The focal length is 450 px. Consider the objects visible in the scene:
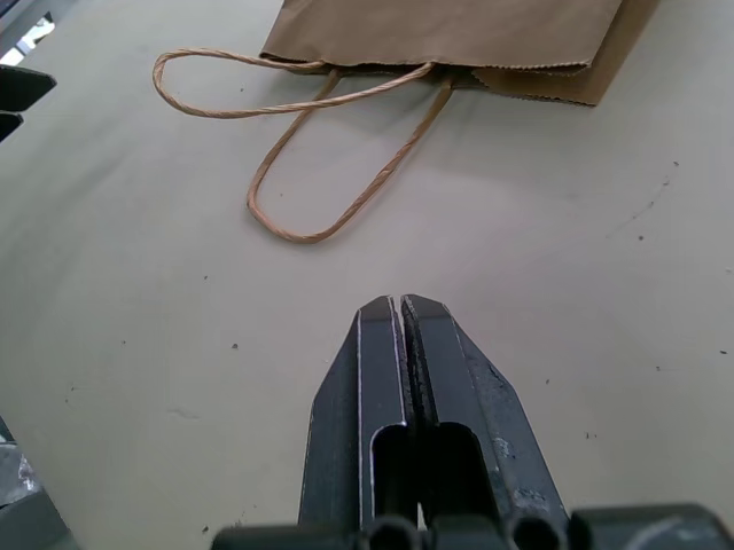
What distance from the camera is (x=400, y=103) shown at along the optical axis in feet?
0.613

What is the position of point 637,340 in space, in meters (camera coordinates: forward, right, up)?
(0.108, 0.067, -0.016)

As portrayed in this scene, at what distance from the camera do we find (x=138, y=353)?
0.593ft

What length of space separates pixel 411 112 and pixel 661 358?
0.126 metres

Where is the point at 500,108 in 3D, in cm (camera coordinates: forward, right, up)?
(16.2, 5.0, 6.1)

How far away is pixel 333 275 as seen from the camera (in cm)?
15.7

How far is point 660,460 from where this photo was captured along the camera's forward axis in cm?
9.5

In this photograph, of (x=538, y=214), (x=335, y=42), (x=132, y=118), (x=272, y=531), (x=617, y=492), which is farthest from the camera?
(x=132, y=118)

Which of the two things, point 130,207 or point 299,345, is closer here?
point 299,345

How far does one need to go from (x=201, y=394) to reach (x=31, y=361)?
0.372ft

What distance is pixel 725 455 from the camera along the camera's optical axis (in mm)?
91

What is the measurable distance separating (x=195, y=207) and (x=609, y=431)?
0.188m

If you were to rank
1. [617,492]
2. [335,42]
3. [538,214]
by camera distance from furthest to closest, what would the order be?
[335,42] → [538,214] → [617,492]

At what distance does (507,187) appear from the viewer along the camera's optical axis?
0.476ft

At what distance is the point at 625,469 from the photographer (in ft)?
0.316

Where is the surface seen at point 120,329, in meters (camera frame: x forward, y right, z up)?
(0.193, -0.104, -0.023)

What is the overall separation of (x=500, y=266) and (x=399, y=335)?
0.065m

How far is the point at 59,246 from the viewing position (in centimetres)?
25.4

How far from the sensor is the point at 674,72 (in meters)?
0.139

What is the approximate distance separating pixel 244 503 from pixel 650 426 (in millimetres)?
107

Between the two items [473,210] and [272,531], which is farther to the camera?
[473,210]

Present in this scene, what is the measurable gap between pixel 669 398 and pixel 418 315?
0.065 metres
